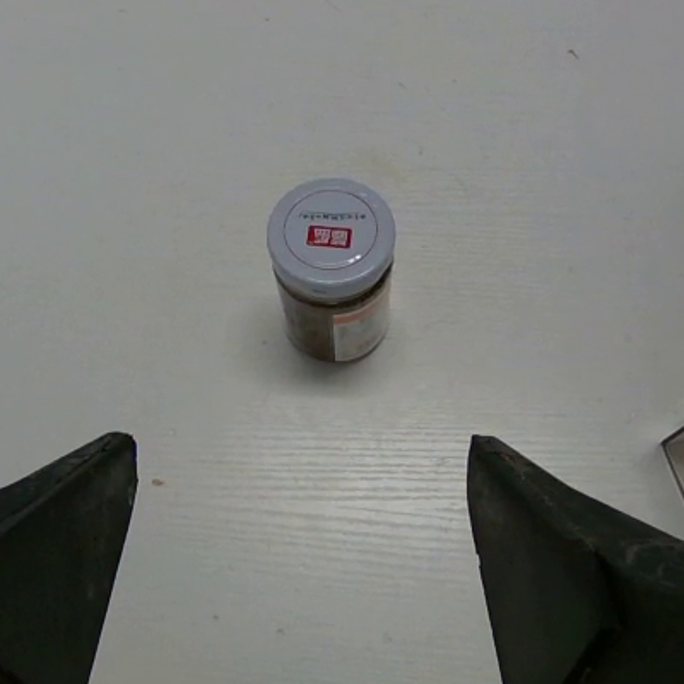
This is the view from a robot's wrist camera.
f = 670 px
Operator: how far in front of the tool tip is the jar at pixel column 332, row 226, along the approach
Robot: Around 17 cm forward.
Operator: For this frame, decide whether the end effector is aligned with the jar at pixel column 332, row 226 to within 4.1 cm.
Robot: no
